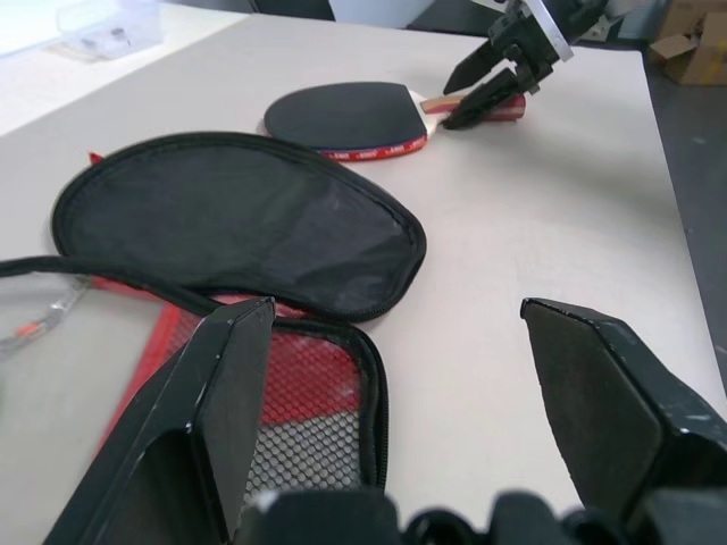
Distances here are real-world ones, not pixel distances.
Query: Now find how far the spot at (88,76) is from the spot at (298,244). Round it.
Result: About 45 cm.
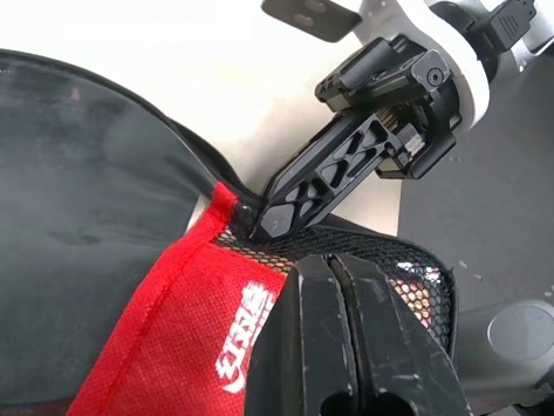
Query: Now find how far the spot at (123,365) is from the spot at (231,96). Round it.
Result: About 19 cm.
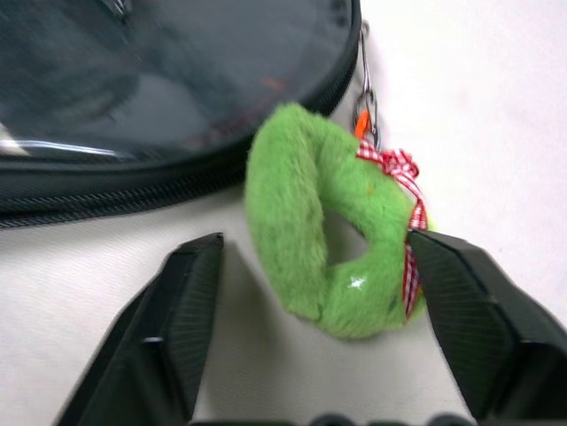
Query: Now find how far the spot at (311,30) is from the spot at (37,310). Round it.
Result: About 13 cm.
